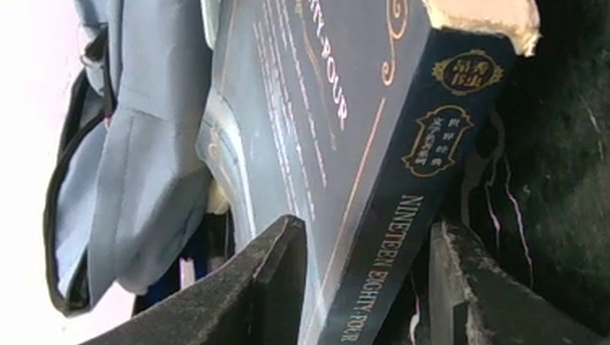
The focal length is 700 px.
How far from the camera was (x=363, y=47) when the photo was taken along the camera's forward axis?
13.4 centimetres

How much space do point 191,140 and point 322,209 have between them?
248mm

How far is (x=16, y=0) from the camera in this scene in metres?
0.846

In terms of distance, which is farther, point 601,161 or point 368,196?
point 368,196

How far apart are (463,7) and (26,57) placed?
82.3 cm

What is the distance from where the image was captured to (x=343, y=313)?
0.169m

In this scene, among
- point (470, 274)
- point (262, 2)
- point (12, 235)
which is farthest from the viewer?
point (12, 235)

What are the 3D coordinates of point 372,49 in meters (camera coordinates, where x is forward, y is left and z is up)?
(0.128, -0.013, 0.023)

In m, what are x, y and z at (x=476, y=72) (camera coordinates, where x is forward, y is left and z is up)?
(0.109, -0.027, 0.016)

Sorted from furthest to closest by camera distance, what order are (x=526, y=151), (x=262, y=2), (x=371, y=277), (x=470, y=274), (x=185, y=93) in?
1. (x=185, y=93)
2. (x=262, y=2)
3. (x=371, y=277)
4. (x=526, y=151)
5. (x=470, y=274)

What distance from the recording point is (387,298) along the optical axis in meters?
0.166

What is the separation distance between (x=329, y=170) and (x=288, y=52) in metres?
0.049

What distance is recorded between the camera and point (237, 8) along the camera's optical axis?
0.878ft

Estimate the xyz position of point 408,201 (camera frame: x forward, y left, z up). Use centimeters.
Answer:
(13.6, -2.1, -0.6)

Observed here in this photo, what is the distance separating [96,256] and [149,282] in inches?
2.53

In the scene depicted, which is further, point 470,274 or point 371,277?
point 371,277

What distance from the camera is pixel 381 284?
0.160 m

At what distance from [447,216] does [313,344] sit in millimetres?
49

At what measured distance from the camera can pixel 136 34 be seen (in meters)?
0.399

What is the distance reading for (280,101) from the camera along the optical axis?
0.684 feet

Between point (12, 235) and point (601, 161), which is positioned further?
point (12, 235)

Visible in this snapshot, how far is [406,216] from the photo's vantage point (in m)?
0.140

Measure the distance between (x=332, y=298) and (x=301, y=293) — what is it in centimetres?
2.2
